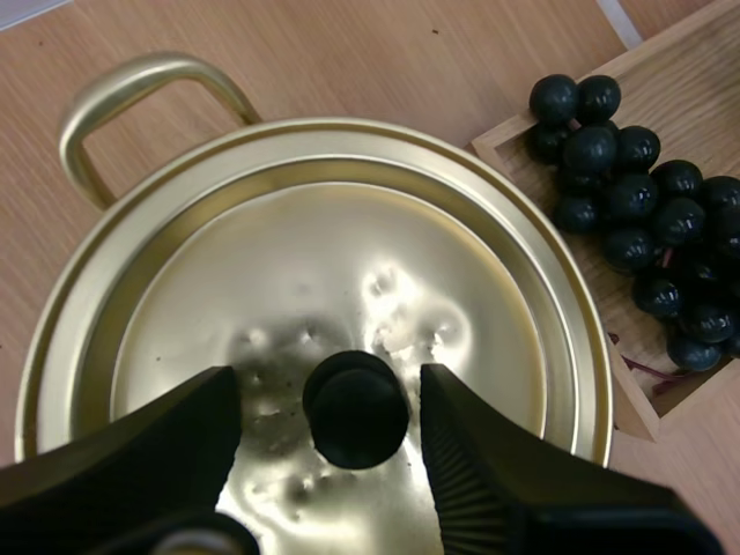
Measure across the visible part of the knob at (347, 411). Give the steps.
Physical size ≈ 2.4 cm
Edge pixels: (309, 423), (405, 395)
Size in the image = √((405 − 309)² + (423 − 395)²) = 100 px
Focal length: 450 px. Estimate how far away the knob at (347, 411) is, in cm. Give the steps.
Depth = focal length × physical size ÷ size in the image = 450 × 2.4 ÷ 100 = 10.8 cm
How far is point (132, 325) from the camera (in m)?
0.129
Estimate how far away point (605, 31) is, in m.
0.248
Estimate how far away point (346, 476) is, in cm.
12.8
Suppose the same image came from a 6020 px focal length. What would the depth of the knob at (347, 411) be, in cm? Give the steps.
Depth = focal length × physical size ÷ size in the image = 6020 × 2.4 ÷ 100 = 144.5 cm
